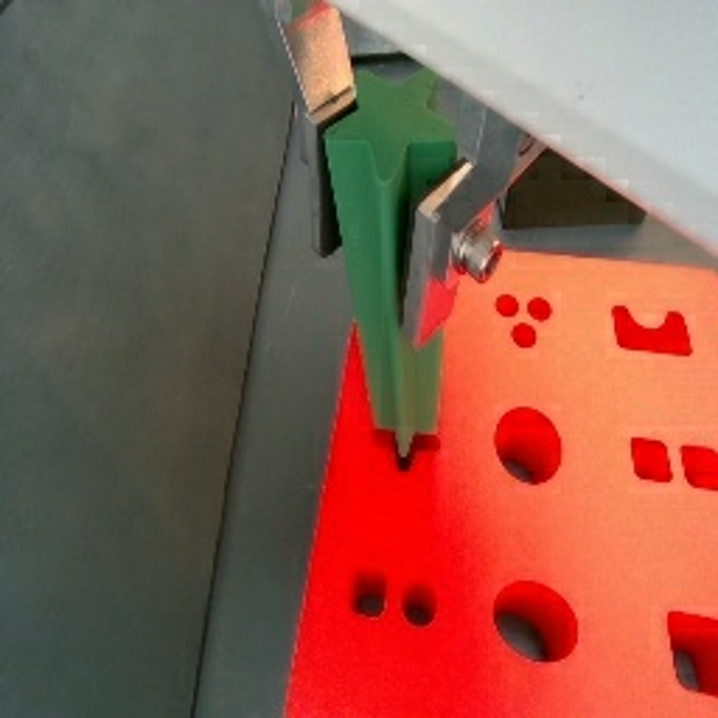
1. Looking at this photo, what's the depth of the point at <186, 610> (millimetres)? A rough figure will do. Format: JSON
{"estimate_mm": 251}
2. Depth estimate for the point at <144, 455>, please. I need it in millimetres. A rough figure will do. Format: JSON
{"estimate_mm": 259}
3. What's the camera depth reading for the point at <351, 452> (millimetres)? A rough figure will do. Format: JSON
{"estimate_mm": 248}
